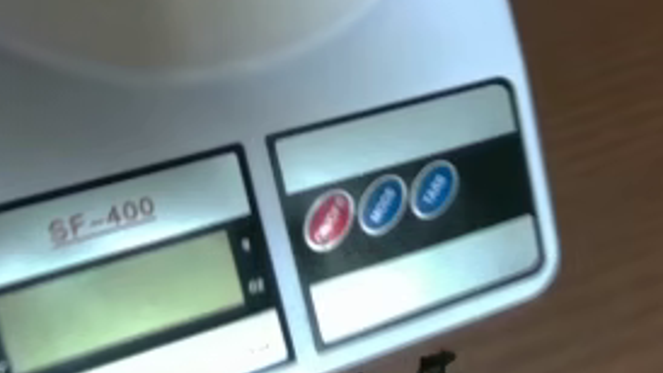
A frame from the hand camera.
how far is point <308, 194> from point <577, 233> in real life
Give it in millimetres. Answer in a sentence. From point <577, 233> to point <308, 194> it is 91 mm.
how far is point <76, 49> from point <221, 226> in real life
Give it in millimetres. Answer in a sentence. From point <221, 226> to point <76, 49> it is 50 mm.
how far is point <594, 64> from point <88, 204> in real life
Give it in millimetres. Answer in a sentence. From point <88, 204> to point <594, 64> it is 152 mm.
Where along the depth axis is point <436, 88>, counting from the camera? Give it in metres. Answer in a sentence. In camera coordinates, point <436, 88> has a depth of 0.199 m.
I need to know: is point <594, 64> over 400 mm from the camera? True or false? false
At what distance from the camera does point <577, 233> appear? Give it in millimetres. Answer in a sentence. Point <577, 233> sits 234 mm from the camera.
